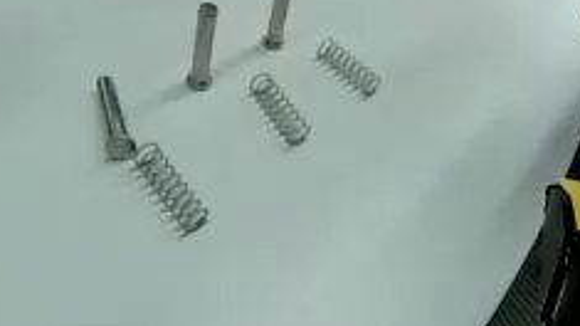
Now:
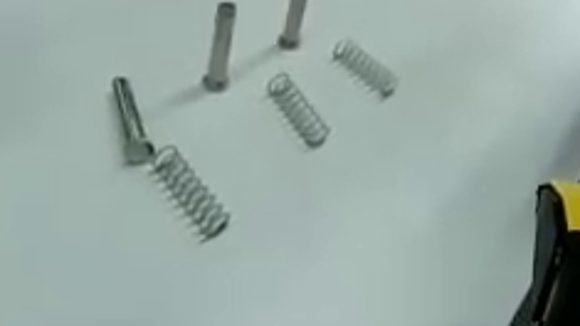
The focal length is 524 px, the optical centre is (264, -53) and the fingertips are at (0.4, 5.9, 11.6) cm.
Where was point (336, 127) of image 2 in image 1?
[317, 125]
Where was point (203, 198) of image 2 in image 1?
[183, 194]
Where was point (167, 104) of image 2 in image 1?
[150, 102]
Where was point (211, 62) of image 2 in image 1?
[193, 62]
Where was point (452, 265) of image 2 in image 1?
[432, 263]
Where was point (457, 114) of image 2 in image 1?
[440, 114]
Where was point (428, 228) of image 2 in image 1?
[408, 225]
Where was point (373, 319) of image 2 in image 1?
[351, 315]
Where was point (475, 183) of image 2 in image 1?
[458, 184]
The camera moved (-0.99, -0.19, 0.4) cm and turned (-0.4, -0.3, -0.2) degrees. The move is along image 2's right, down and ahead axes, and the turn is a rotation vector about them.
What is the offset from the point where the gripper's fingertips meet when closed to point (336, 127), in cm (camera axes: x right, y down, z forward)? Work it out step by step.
In image 1: (317, 125)
Lens distortion: too large to triangulate
Depth ≈ 30.5 cm
Right of the camera ≈ 4.4 cm
Down from the camera ≈ 11.0 cm
From the fingertips = (right, down, depth) - fingertips = (4.4, 11.0, 30.5) - (0.4, 5.9, 11.6) = (4.0, 5.1, 18.9) cm
Would closing now pinch that exact spot? no
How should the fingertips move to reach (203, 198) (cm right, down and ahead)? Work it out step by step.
In image 1: (183, 194)
Lens distortion: too large to triangulate
Depth ≈ 24.1 cm
Right of the camera ≈ -3.0 cm
Down from the camera ≈ 12.7 cm
From the fingertips = (right, down, depth) - fingertips = (-3.0, 12.7, 24.1) - (0.4, 5.9, 11.6) = (-3.4, 6.8, 12.5) cm
Would closing now pinch that exact spot? no
